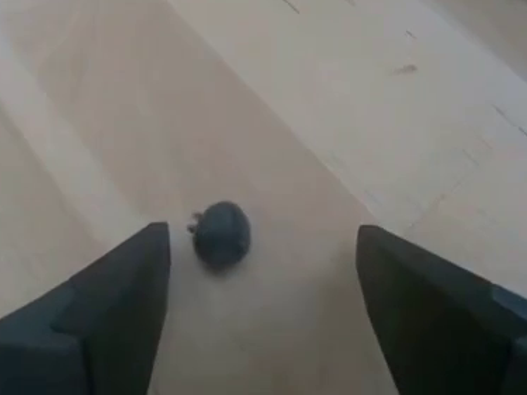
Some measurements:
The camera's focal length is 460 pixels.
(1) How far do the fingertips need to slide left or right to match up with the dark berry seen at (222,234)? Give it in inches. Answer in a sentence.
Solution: The lateral shift required before the jaws line up with the dark berry seen at (222,234) is 0.4 inches to the left.
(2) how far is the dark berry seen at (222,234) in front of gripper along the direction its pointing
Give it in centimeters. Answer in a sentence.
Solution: Measured along the approach axis, the fingertips are short of the dark berry seen at (222,234) by 0.6 centimeters.
